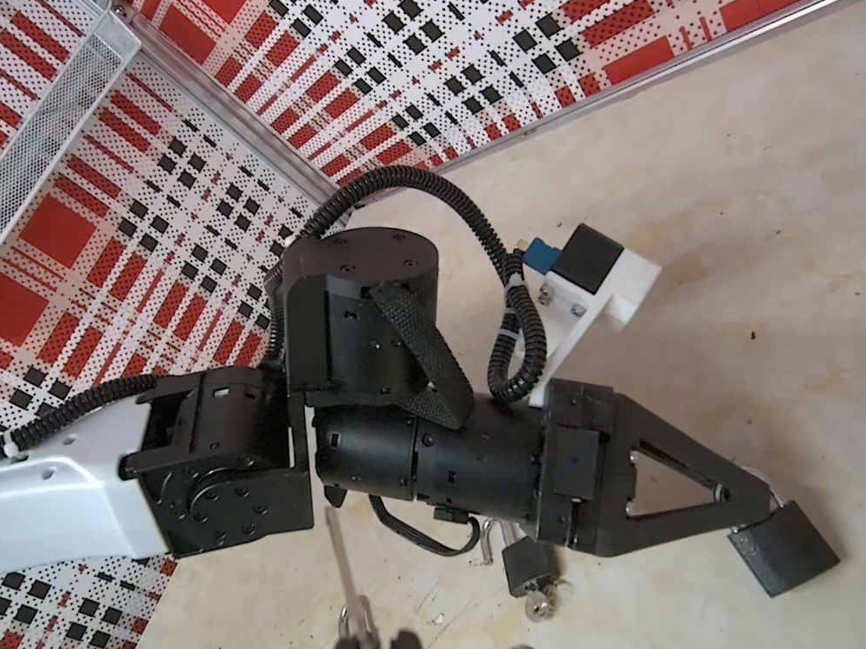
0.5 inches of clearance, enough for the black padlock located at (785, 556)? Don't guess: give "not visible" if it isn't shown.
nope
